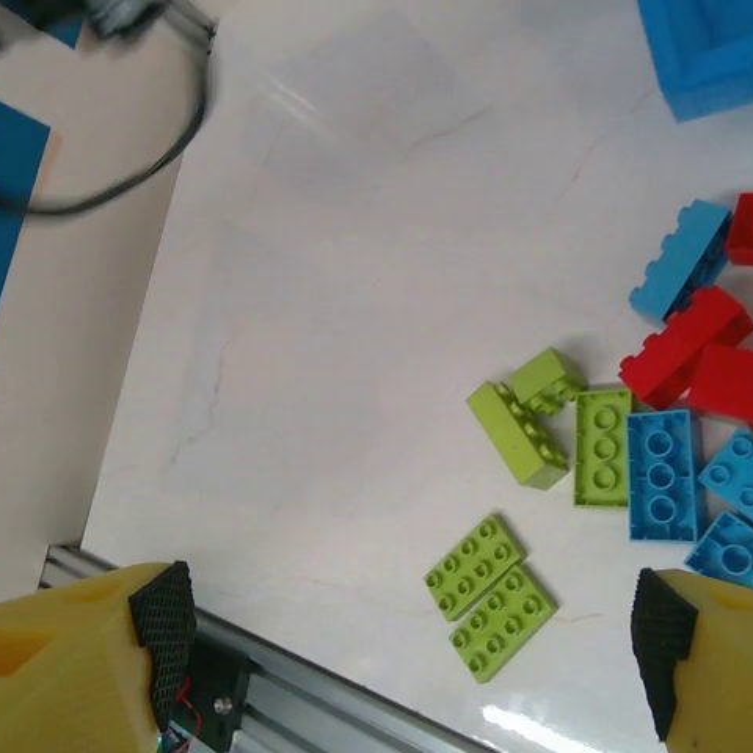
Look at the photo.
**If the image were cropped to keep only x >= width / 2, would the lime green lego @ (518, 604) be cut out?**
no

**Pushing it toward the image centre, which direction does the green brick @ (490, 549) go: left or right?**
left

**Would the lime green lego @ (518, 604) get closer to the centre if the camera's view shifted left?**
no

